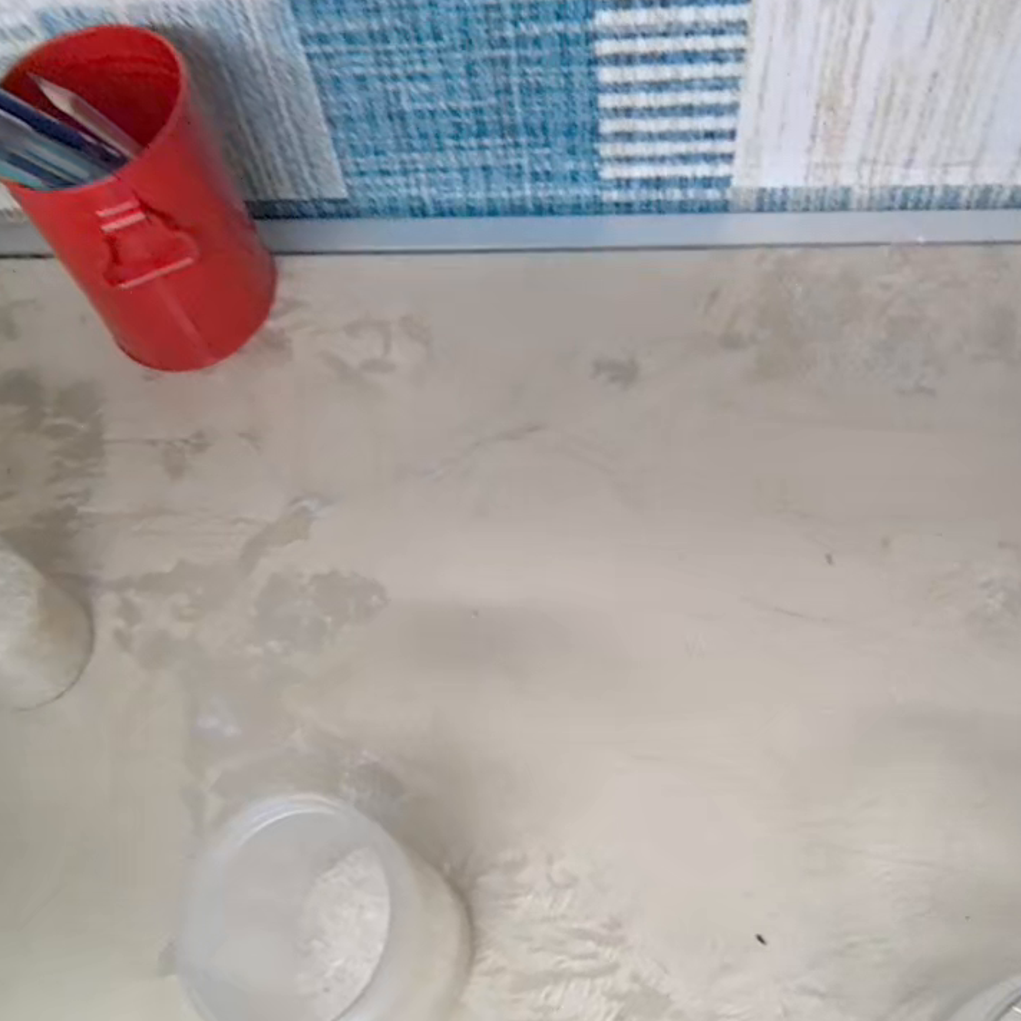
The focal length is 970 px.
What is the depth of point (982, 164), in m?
0.487
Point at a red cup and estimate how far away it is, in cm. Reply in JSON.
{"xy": [155, 238], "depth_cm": 43.0}
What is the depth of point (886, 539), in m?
0.423
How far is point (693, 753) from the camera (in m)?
0.396
